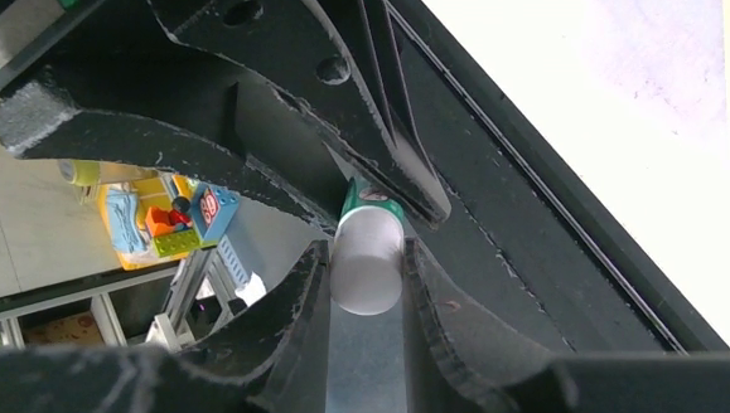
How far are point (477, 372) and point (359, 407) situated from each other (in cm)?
63.5

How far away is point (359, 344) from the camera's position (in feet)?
2.084

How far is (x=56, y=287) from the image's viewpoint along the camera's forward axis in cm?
240.2

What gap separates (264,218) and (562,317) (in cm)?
43.6

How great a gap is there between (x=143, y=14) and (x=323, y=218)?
8.5 cm

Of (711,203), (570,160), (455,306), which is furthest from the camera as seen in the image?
(570,160)

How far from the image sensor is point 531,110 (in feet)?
1.363

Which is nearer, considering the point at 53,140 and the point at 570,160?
the point at 53,140

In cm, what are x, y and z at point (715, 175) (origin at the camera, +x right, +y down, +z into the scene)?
(21.6, -1.9, 32.9)

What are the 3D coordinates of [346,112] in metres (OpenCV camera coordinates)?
(-0.005, -0.024, 0.138)

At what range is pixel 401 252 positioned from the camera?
0.147 m

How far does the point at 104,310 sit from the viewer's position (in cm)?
243.9

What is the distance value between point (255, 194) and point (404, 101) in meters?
0.061

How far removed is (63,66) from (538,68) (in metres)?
0.365

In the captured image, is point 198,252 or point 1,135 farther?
point 198,252

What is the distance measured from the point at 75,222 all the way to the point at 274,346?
2853 millimetres

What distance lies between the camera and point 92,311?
242.3 centimetres

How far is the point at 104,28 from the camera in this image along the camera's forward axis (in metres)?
0.100

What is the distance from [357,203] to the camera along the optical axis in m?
0.165

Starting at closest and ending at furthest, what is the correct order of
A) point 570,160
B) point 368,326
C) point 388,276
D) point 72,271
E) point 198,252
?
point 388,276
point 570,160
point 368,326
point 198,252
point 72,271

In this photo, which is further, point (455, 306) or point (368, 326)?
point (368, 326)

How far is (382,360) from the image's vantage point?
0.608 m

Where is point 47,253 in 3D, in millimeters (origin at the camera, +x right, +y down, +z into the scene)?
(-1418, 210, 2443)
